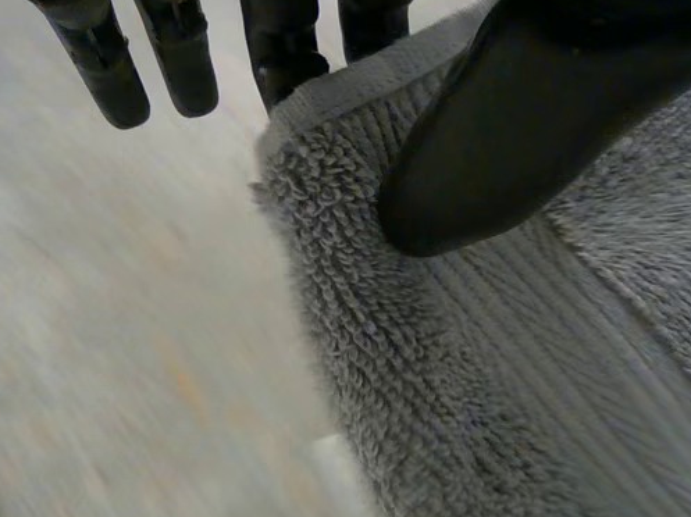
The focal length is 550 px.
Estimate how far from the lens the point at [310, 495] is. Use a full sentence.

The distance from the camera to the point at [310, 495] comes out to 50.2cm.

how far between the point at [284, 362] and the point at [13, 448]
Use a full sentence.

Taking depth into account, the point at [284, 362] and the point at [13, 448] are 27.4cm apart.

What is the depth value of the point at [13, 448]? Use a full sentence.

Seen from the camera, the point at [13, 448] lies at a depth of 52.8cm.

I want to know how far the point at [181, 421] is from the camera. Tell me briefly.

The point at [181, 421] is at a depth of 53.2cm.

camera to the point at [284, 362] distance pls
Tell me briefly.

The camera is separated from the point at [284, 362] by 54.6cm.

